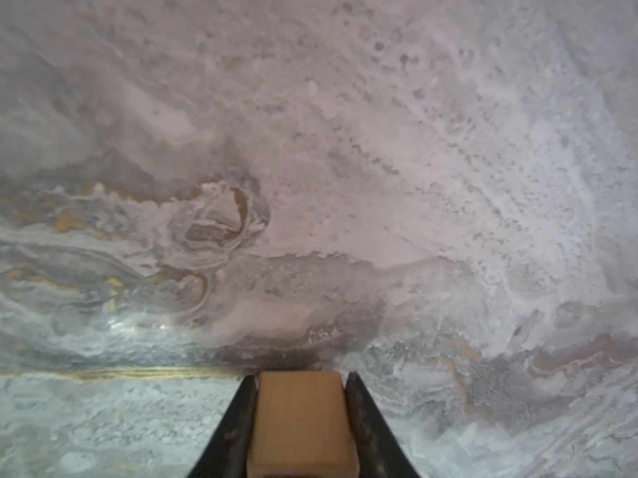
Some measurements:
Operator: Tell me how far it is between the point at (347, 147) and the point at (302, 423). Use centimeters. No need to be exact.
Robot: About 8cm
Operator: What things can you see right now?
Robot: A marbled surface and a brown block between dark gripper fingers
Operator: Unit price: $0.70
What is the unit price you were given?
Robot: $0.70
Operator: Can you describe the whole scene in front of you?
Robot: I see a grey and whitish marbled surface with swirling veins and some golden-brown streaks. At the bottom edge, a plain brown, block-like object sits between two dark gripper fingers. The view is a little blurry, and the rest of the surface looks clear.
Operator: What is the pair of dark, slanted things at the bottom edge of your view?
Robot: They look like the fingers of your own gripper.
